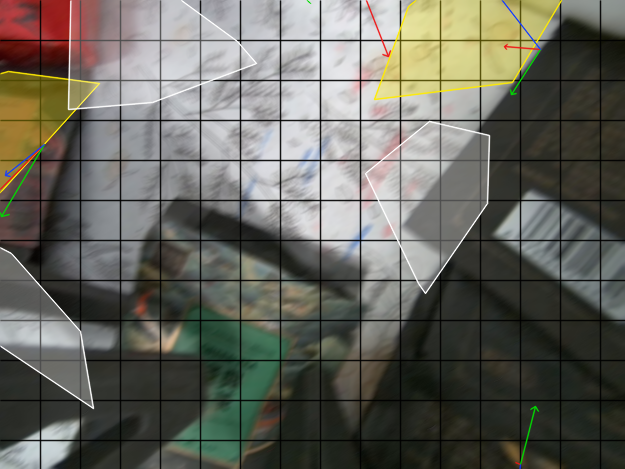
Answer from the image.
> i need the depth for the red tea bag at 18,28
0.12 meters
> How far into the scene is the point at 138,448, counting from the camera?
0.07 meters
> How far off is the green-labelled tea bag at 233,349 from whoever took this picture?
0.09 meters
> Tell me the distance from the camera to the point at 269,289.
0.09 meters
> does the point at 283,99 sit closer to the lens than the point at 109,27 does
Yes
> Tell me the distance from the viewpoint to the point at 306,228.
0.10 meters
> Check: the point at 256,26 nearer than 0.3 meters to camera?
Yes
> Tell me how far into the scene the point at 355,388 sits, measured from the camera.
0.10 meters
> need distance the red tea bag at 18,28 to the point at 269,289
0.16 meters
